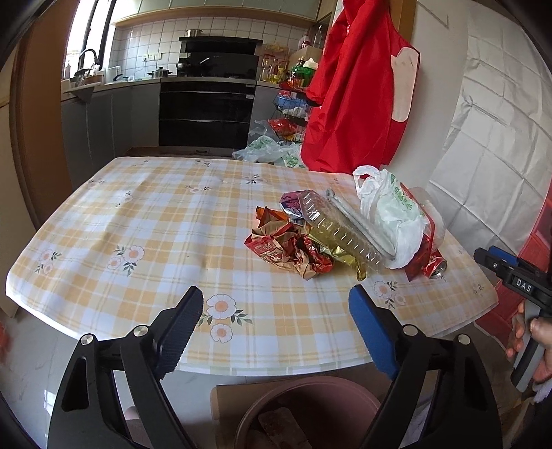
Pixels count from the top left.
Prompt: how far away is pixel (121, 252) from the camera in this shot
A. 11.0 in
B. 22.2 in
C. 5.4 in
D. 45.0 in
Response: A

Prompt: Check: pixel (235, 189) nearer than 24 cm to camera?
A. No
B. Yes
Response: A

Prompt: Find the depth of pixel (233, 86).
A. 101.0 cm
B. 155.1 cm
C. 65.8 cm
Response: B

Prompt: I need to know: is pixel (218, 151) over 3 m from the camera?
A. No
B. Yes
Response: A

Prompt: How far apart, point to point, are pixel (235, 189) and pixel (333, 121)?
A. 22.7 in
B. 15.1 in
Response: B

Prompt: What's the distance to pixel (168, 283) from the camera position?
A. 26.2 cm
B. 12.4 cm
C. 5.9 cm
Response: A

